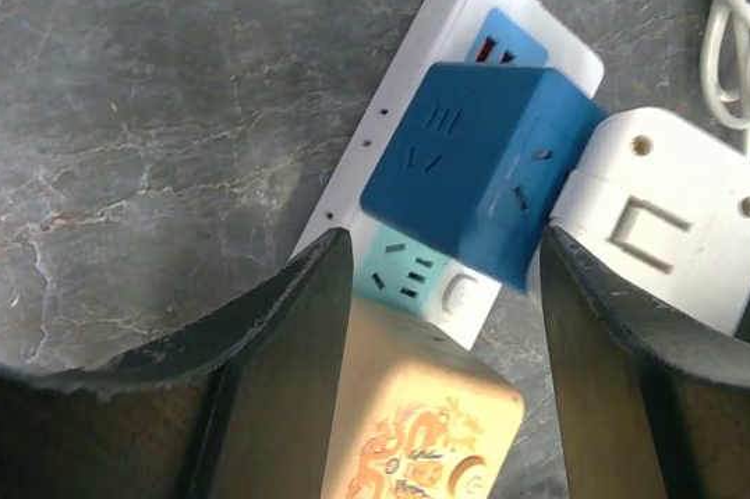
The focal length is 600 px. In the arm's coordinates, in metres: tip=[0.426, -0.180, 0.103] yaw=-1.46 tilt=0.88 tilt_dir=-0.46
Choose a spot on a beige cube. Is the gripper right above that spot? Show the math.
Beige cube: at (421, 430)
Going straight down, the gripper lands at: (310, 181)
Error right in the picture ≈ -0.005 m (measured parallel to the ground, though from here the point appears right of the landing spot)
Error up in the picture ≈ -0.053 m
Picture right, in the arm's axes = (cos(yaw), sin(yaw)) = (cos(-1.46), sin(-1.46)) = (0.111, -0.994)
Picture up, in the arm's axes = (-sin(yaw), cos(yaw)) = (0.994, 0.111)
Move = error right × picture right + error up × picture up = -0.005 × (0.111, -0.994) + (-0.053) × (0.994, 0.111) = (-0.053, -0.001) m
Target = tip + move = (0.426, -0.180) + (-0.053, -0.001) = (0.373, -0.181) m
Distance to move = √((-0.053)² + (-0.001)²) = 0.053 m
Lined up (within 0.02 m)? 0.053 ≥ 0.02, so no
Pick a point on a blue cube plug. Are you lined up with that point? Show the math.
Blue cube plug: at (478, 165)
Going straight down, the gripper lands at: (310, 181)
Error right in the picture ≈ 0.020 m
Error up in the picture ≈ 0.016 m
Picture right, in the arm's axes = (cos(yaw), sin(yaw)) = (cos(-1.46), sin(-1.46)) = (0.111, -0.994)
Picture up, in the arm's axes = (-sin(yaw), cos(yaw)) = (0.994, 0.111)
Move = error right × picture right + error up × picture up = 0.020 × (0.111, -0.994) + 0.016 × (0.994, 0.111) = (0.018, -0.018) m
Target = tip + move = (0.426, -0.180) + (0.018, -0.018) = (0.444, -0.198) m
Distance to move = √(0.018² + (-0.018)²) = 0.025 m
Lined up (within 0.02 m)? 0.025 ≥ 0.02, so no
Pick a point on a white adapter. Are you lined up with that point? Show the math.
White adapter: at (674, 212)
Going straight down, the gripper lands at: (310, 181)
Error right in the picture ≈ 0.058 m
Error up in the picture ≈ 0.004 m
Picture right, in the arm's axes = (cos(yaw), sin(yaw)) = (cos(-1.46), sin(-1.46)) = (0.111, -0.994)
Picture up, in the arm's axes = (-sin(yaw), cos(yaw)) = (0.994, 0.111)
Move = error right × picture right + error up × picture up = 0.058 × (0.111, -0.994) + 0.004 × (0.994, 0.111) = (0.010, -0.057) m
Target = tip + move = (0.426, -0.180) + (0.010, -0.057) = (0.436, -0.237) m
Distance to move = √(0.010² + (-0.057)²) = 0.058 m
Lined up (within 0.02 m)? 0.058 ≥ 0.02, so no
